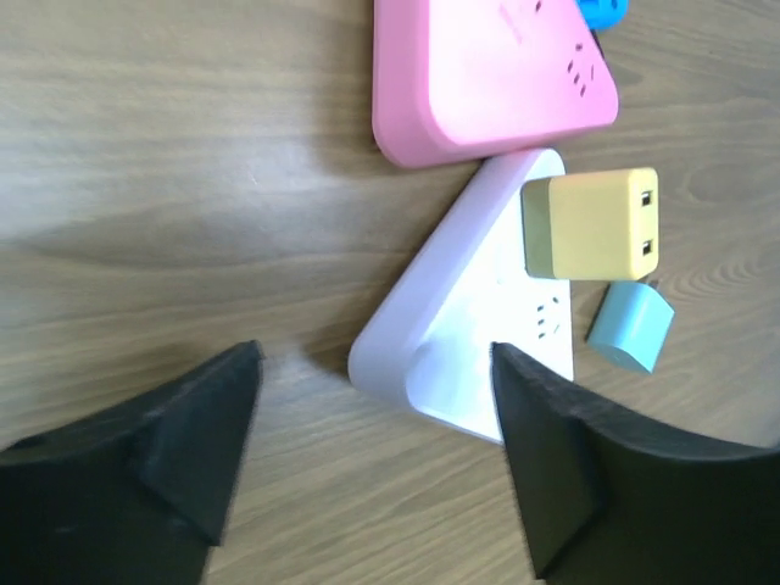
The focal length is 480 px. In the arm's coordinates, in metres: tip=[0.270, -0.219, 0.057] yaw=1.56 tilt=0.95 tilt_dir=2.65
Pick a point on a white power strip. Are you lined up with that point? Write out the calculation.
White power strip: at (467, 295)
Where the gripper would land, going straight down: (311, 331)
Error right in the picture ≈ 0.044 m
Error up in the picture ≈ 0.015 m
Picture right, in the arm's axes = (cos(yaw), sin(yaw)) = (cos(1.56), sin(1.56)) = (0.011, 1.000)
Picture up, in the arm's axes = (-sin(yaw), cos(yaw)) = (-1.000, 0.011)
Move = error right · picture right + error up · picture up = 0.044 · (0.011, 1.000) + 0.015 · (-1.000, 0.011) = (-0.015, 0.044) m
Target = tip + move = (0.270, -0.219) + (-0.015, 0.044) = (0.255, -0.175) m
Distance to move = √((-0.015)² + 0.044²) = 0.046 m
Lined up (within 0.02 m)? 0.046 ≥ 0.02, so no
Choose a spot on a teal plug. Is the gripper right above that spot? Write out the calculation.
Teal plug: at (635, 317)
Where the gripper would land, going straight down: (311, 331)
Error right in the picture ≈ 0.186 m
Error up in the picture ≈ -0.005 m (as if seen from straight overhead; perspective puts the point's pixel above the landing spot)
Picture right, in the arm's axes = (cos(yaw), sin(yaw)) = (cos(1.56), sin(1.56)) = (0.011, 1.000)
Picture up, in the arm's axes = (-sin(yaw), cos(yaw)) = (-1.000, 0.011)
Move = error right · picture right + error up · picture up = 0.186 · (0.011, 1.000) + (-0.005) · (-1.000, 0.011) = (0.007, 0.186) m
Target = tip + move = (0.270, -0.219) + (0.007, 0.186) = (0.277, -0.033) m
Distance to move = √(0.007² + 0.186²) = 0.186 m
Lined up (within 0.02 m)? 0.186 ≥ 0.02, so no
